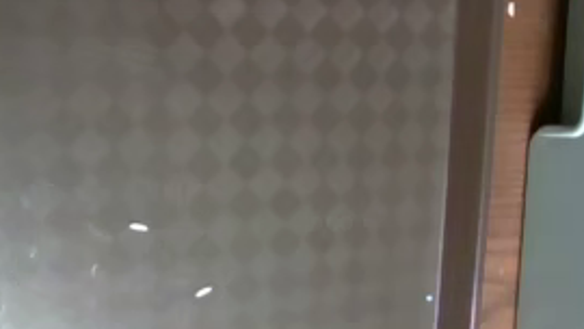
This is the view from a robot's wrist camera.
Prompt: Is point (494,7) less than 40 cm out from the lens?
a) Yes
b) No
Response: a) Yes

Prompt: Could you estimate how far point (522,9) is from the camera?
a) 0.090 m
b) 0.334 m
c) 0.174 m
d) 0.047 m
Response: b) 0.334 m

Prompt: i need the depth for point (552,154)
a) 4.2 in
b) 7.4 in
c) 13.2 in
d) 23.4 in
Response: c) 13.2 in

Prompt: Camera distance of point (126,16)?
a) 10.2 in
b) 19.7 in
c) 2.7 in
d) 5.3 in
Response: a) 10.2 in

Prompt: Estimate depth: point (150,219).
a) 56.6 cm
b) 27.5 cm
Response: b) 27.5 cm

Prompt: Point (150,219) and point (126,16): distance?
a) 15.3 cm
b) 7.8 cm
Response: b) 7.8 cm

